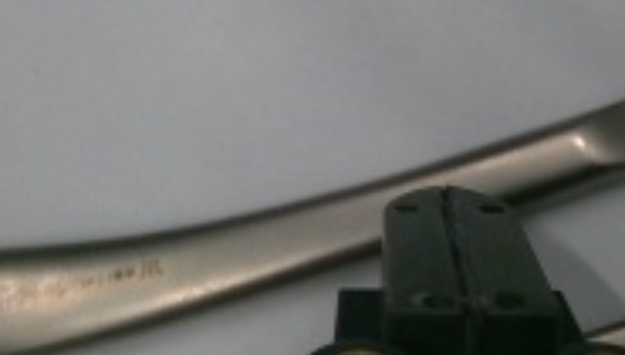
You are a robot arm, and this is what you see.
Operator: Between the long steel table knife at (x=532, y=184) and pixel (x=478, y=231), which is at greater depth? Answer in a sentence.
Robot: The long steel table knife at (x=532, y=184) is further.
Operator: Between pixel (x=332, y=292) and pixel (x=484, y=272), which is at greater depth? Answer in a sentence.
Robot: Pixel (x=332, y=292) is further.
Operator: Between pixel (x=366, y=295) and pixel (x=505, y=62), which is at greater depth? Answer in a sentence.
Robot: Pixel (x=505, y=62) is further.
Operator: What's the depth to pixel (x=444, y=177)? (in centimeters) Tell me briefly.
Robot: 11.3 centimeters.
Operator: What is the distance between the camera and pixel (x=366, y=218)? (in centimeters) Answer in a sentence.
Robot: It's roughly 11.3 centimeters from the lens.
